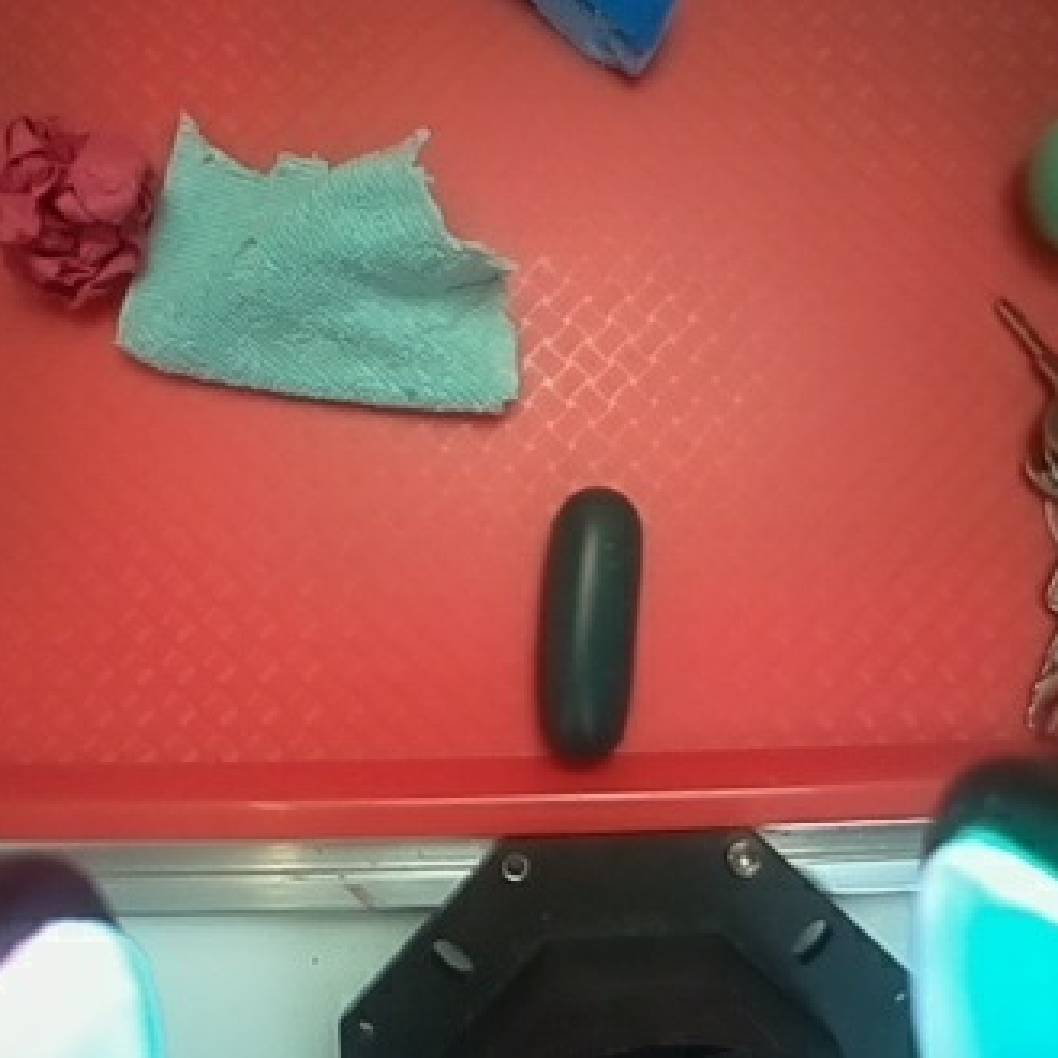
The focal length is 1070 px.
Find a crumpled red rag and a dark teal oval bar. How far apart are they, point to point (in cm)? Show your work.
Crumpled red rag: pixel (59, 210), depth ~ 29.8 cm
Dark teal oval bar: pixel (586, 619), depth ~ 28.7 cm
Gap in the image plane ~ 19.0 cm
Depth gap = 29.8 - 28.7 = 1.1 cm
Total distance = sqrt(gap in the image plane**2 + depth gap**2) = sqrt(19.0**2 + 1.1**2) = 19.0 cm
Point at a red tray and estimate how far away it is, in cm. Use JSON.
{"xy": [213, 770], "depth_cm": 30.1}
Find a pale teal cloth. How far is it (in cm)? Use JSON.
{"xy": [323, 284], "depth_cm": 30.4}
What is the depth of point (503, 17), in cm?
31.9
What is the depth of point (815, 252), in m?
0.316
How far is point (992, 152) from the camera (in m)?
0.318
